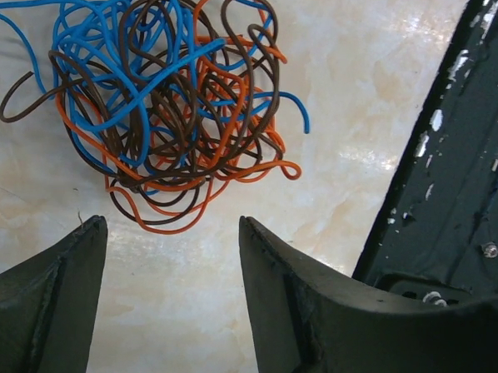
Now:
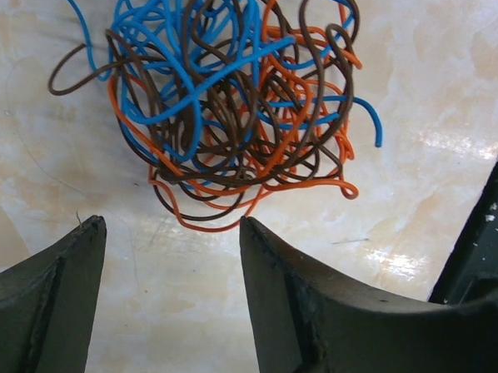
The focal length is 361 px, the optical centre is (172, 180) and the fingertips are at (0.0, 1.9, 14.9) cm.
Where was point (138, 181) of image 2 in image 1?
[78, 185]
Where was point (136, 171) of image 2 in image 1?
[76, 175]
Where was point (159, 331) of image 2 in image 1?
[98, 335]
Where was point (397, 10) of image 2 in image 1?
[312, 36]
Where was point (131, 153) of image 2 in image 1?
[71, 159]
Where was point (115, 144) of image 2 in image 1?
[54, 149]
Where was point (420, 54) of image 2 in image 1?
[332, 77]
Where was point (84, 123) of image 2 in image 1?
[23, 127]
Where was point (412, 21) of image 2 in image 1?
[325, 47]
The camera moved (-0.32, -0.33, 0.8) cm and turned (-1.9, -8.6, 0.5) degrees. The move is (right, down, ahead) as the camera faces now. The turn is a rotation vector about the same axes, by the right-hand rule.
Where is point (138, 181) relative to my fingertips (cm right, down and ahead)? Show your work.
Same point in image 1: (78, 185)
Lens distortion: small
Corrected for the turn = (78, 185) rotated by (1.9, 8.6, -0.5) degrees = (134, 174)
Shift in y = 174 − 181 = -7 px, too small to triangulate
Depth ≈ 17.8 cm
Right of the camera = (x − centre x) × depth ÷ focal length = (138 − 172) × 17.8 ÷ 361 = -1.7 cm
Down from the camera = (y − centre y) × depth ÷ focal length = (181 − 180) × 17.8 ÷ 361 = 0.0 cm
From the fingertips = (right, down, depth) − fingertips = (-1.7, 0.0, 17.8) − (0.0, 1.9, 14.9) = (-1.7, -1.9, 2.9) cm
Between the fingers? no
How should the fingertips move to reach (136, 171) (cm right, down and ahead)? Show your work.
Same point in image 1: (76, 175)
Lens distortion: small
Corrected for the turn = (76, 175) rotated by (1.9, 8.6, -0.5) degrees = (132, 164)
Shift in y = 164 − 171 = -7 px, too small to triangulate
Depth ≈ 17.7 cm
Right of the camera = (x − centre x) × depth ÷ focal length = (136 − 172) × 17.7 ÷ 361 = -1.8 cm
Down from the camera = (y − centre y) × depth ÷ focal length = (171 − 180) × 17.7 ÷ 361 = -0.4 cm
From the fingertips = (right, down, depth) − fingertips = (-1.8, -0.4, 17.7) − (0.0, 1.9, 14.9) = (-1.8, -2.3, 2.8) cm
Between the fingers? no
